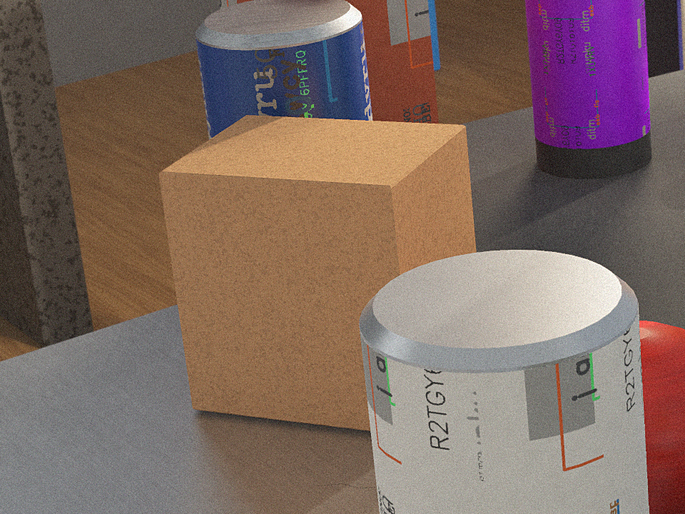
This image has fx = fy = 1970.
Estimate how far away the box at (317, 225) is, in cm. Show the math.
Actual size ≈ 11.3 cm
Opposite edges: (308, 423), (322, 118)
Apparent size = √((322 − 308)² + (423 − 118)²) = 305 px
Depth = focal length × actual size ÷ apparent size = 1970 × 11.3 ÷ 305 = 73.0 cm
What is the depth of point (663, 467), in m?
0.585
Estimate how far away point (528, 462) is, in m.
0.500
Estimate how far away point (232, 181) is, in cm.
68.6
